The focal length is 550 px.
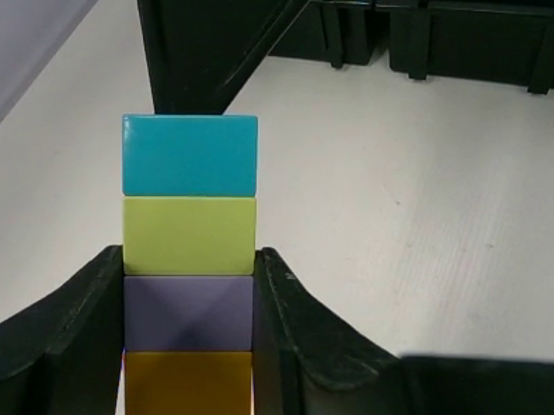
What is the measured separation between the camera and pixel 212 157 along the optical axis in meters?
0.124

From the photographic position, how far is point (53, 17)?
0.611 meters

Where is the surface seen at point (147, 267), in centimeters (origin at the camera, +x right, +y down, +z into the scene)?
(-3.0, 1.4, 12.4)

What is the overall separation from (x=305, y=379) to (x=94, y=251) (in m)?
0.407

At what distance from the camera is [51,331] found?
0.086 metres

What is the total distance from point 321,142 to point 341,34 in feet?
0.298

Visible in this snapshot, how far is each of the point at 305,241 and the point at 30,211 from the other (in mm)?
252

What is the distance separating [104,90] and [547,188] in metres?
0.401

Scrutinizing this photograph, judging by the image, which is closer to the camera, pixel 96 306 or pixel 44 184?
pixel 96 306

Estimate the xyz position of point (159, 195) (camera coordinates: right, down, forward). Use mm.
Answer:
(-27, -3, 122)

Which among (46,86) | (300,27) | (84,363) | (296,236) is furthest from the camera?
(46,86)

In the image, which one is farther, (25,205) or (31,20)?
(31,20)

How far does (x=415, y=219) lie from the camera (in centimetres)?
41.1

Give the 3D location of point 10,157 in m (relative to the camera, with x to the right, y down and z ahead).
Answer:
(-0.264, -0.049, 0.515)

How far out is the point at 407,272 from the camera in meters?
0.391

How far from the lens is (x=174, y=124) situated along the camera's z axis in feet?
0.400

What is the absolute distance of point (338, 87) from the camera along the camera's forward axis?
48.8cm

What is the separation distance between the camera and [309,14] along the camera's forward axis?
45.2 cm

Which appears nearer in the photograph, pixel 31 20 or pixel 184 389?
pixel 184 389

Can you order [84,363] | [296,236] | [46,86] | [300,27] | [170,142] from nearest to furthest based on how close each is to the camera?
1. [84,363]
2. [170,142]
3. [296,236]
4. [300,27]
5. [46,86]

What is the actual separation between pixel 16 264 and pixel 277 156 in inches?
9.52

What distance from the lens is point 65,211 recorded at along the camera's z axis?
468 mm
